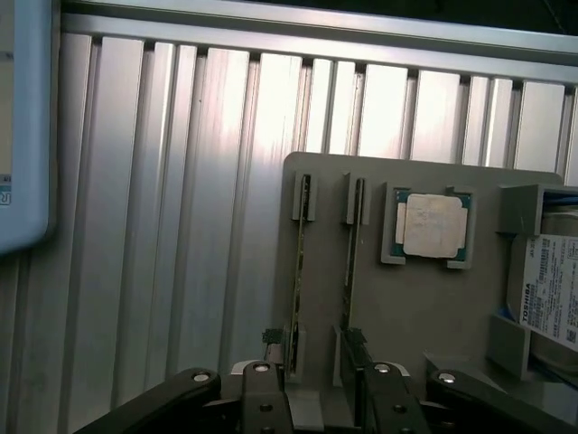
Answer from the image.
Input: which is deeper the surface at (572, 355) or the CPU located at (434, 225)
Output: The CPU located at (434, 225)
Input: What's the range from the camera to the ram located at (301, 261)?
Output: 25.6 cm
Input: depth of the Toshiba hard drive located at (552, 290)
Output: 21.1 cm
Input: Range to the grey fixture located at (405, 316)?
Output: 26.0 cm
